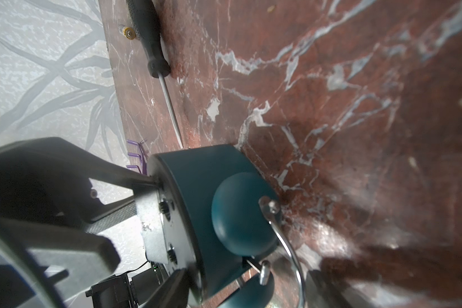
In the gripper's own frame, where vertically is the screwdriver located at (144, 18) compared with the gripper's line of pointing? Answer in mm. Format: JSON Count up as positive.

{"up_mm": 129}

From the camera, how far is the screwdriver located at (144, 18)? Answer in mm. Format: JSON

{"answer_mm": 183}

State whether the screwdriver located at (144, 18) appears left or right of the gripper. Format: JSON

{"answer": "left"}

